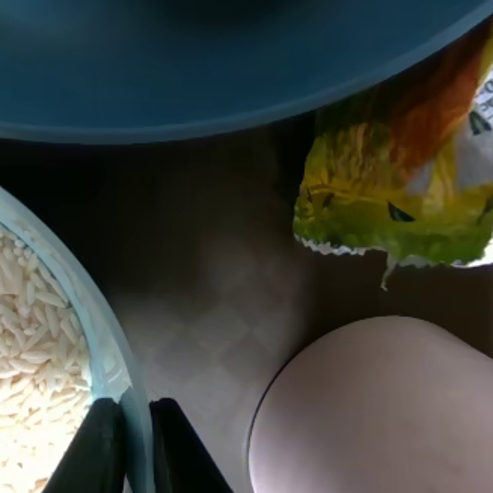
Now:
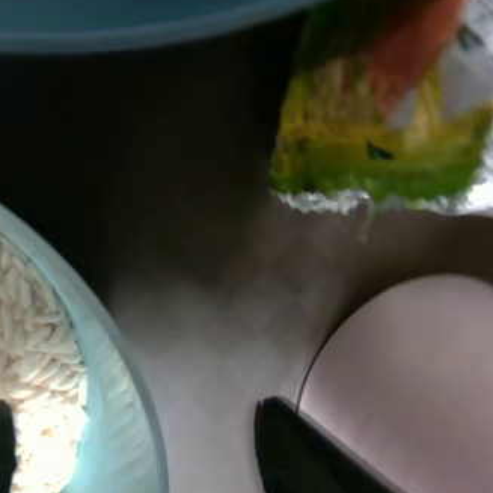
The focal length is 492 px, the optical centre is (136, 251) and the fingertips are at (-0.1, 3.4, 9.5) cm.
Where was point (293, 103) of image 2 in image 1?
[317, 160]
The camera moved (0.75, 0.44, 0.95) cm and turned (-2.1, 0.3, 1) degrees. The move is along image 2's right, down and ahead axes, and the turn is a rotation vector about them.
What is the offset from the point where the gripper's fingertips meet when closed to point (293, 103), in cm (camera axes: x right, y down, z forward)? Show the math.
In image 1: (317, 160)
Lens distortion: small
With the camera's turn undone = (317, 160) rotated by (2.1, -0.3, -1) degrees = (314, 138)
Disparity in y = 138 - 103 = 35 px
Pixels from centre = 138 - 251 = -113 px
Depth = (focal length · move down - pixels from centre · move ahead) / disparity = (492 · 0.44 - (-113) · 0.95) / 35 = (216.48 - (-107.35)) / 35 = 323.83 / 35 = 9.3 cm
Right of the camera = (x - centre x) · depth / focal length = (293 - 136) · 9.3 / 492 = 3.0 cm
Down from the camera = (y - centre y) · depth / focal length = (103 - 251) · 9.3 / 492 = -2.8 cm
Offset = (right, down, depth) - fingertips = (3.0, -2.8, 9.3) - (-0.1, 3.4, 9.5) = (3.1, -6.2, -0.2) cm
If I closed now, would that point be between the fingertips? no
